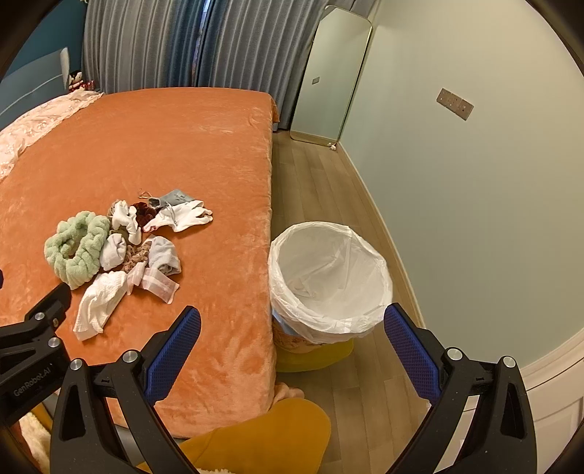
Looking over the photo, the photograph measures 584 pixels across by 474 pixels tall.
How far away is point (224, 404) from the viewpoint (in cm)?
25.3

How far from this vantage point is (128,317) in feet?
0.936

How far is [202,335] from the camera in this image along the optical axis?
308 mm

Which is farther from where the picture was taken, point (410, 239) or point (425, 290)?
point (410, 239)

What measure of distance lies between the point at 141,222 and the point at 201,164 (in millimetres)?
281

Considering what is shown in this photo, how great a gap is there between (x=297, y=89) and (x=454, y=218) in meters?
1.711

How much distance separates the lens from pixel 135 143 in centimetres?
61.1

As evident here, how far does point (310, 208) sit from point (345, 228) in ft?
2.903

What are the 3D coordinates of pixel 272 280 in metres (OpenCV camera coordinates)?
(-0.033, 0.057, 0.361)

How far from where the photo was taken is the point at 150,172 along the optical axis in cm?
52.6

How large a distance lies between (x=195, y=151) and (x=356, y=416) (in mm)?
1114

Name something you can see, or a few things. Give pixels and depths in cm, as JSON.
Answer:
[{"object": "lined trash bin", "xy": [328, 280], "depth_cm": 58.7}]

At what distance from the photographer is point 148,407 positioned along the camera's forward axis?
0.145 ft

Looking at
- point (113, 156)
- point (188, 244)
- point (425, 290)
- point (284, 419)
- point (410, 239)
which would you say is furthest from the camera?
point (410, 239)

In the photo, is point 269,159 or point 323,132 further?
point 323,132

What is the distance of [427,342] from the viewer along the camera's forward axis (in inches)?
2.99

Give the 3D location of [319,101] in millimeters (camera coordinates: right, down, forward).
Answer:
(241, -1350, 1805)

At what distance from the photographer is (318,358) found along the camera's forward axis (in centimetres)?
56.7
